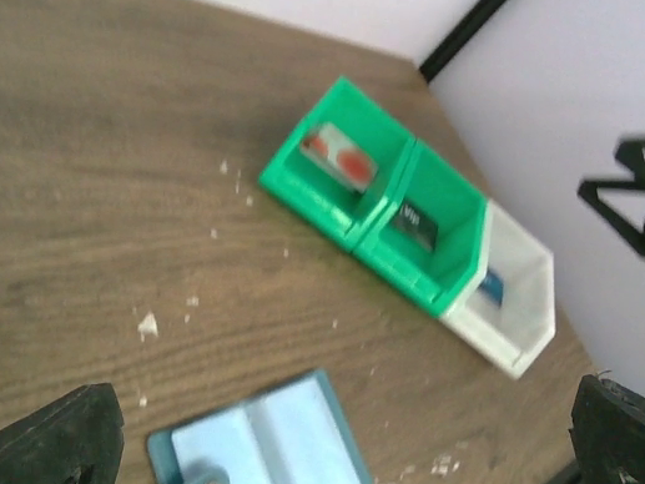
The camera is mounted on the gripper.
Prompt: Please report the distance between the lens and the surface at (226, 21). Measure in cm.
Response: 66 cm or so.

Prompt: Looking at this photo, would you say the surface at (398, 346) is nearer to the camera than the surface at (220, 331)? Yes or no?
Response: No

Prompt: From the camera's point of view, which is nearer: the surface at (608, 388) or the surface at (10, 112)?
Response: The surface at (608, 388) is closer.

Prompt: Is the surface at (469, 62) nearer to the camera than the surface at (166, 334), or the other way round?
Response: The surface at (166, 334), by the look of it.

